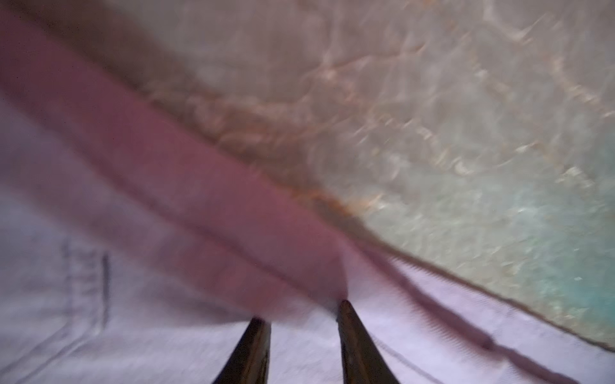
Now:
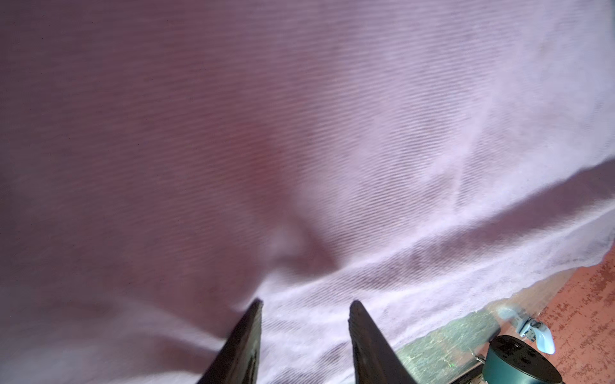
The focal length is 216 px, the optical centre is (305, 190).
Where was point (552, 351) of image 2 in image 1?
out of view
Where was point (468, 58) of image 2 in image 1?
out of view
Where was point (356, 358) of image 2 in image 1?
on the gripper
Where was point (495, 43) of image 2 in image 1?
out of view
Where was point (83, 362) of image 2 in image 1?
out of view
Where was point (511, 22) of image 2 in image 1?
out of view
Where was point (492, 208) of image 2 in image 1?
out of view
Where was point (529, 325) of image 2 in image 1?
out of view
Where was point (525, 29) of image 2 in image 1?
out of view
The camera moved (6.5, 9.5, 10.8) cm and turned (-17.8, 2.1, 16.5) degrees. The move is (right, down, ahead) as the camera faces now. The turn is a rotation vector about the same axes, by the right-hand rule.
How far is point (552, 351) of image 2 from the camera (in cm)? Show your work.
In image 1: out of view, so can't triangulate
Depth by eye ≈ 41.5 cm
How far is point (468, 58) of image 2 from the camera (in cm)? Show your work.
In image 1: out of view, so can't triangulate
Depth by eye ≈ 6.3 cm
